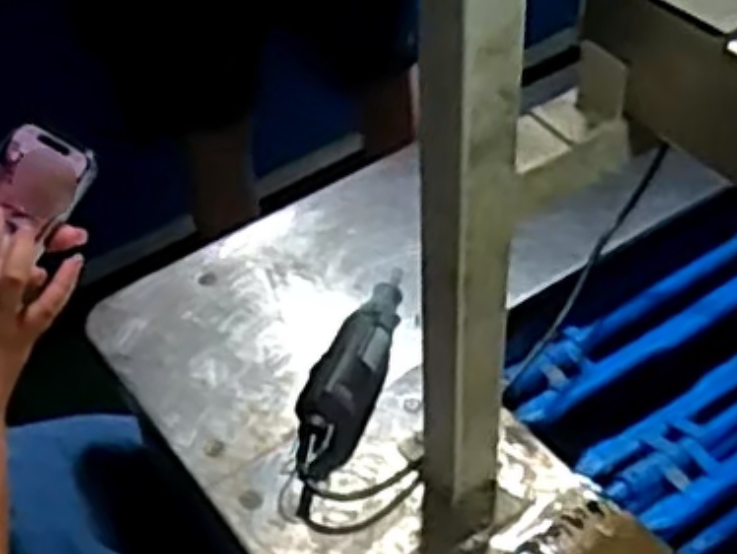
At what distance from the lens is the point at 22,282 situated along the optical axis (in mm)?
750

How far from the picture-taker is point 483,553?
845mm

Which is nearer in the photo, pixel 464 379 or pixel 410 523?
pixel 464 379

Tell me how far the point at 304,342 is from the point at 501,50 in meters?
0.451

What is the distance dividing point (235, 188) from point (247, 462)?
875 millimetres

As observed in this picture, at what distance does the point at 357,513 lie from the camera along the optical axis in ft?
2.868

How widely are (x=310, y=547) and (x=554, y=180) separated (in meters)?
0.334

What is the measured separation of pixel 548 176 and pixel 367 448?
1.018ft

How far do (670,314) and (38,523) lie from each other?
0.603m

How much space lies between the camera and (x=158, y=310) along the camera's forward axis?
1.047 meters

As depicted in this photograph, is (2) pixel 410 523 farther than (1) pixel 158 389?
No

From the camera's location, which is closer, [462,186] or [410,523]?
[462,186]

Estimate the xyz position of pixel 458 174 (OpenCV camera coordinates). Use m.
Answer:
(0.049, -0.056, 0.650)

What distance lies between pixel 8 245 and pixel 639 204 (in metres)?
0.612

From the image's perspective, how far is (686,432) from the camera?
3.202ft

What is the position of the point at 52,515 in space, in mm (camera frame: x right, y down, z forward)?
(-284, 214, 1026)

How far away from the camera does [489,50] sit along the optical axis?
603 millimetres

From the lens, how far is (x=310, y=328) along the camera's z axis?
1022 millimetres

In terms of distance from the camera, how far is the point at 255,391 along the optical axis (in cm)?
96.4

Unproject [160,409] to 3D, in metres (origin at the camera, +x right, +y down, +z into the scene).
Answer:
(-0.171, 0.109, 0.951)

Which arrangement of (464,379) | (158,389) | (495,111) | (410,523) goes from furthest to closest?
(158,389) → (410,523) → (464,379) → (495,111)

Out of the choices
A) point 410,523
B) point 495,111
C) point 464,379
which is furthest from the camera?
point 410,523

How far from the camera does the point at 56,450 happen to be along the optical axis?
1094 millimetres
